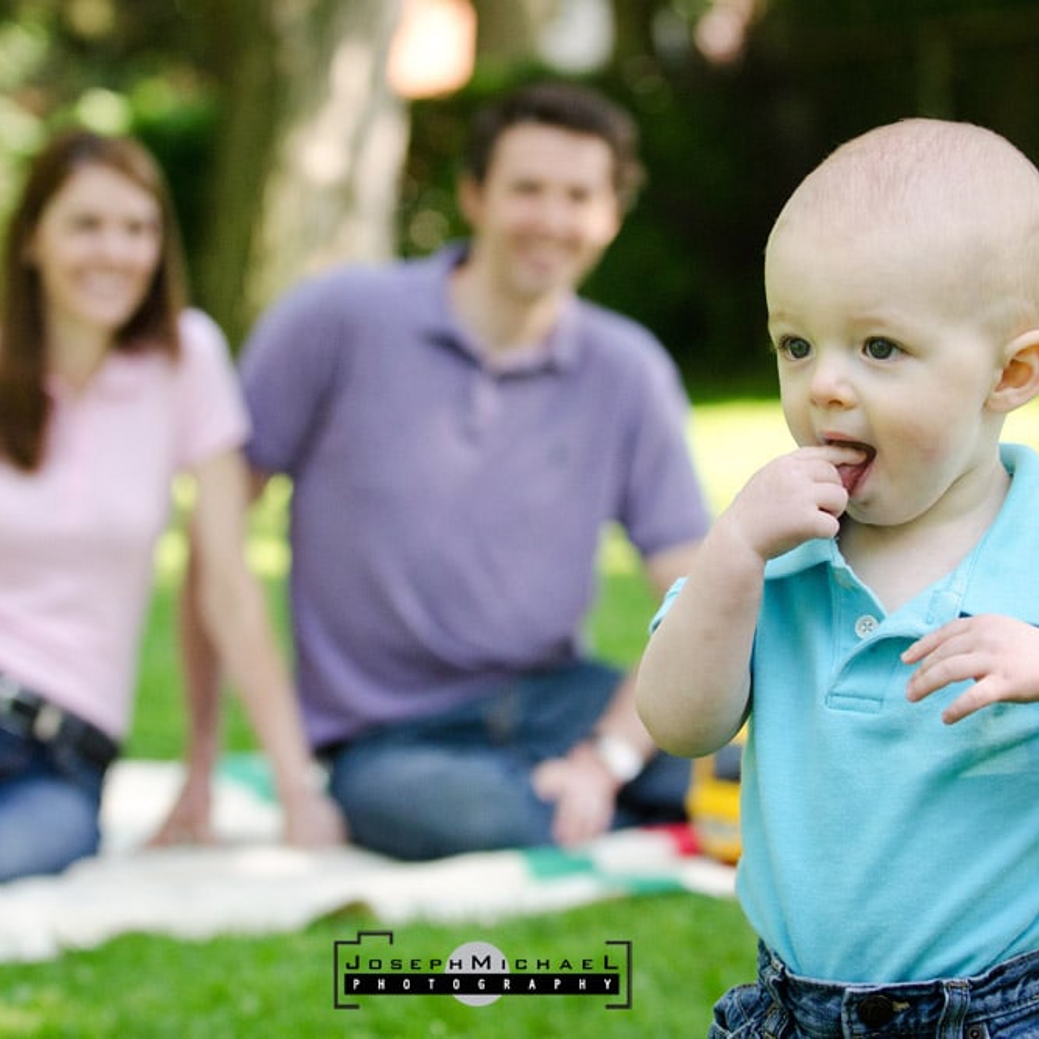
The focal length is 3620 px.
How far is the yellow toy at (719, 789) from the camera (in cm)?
753.9
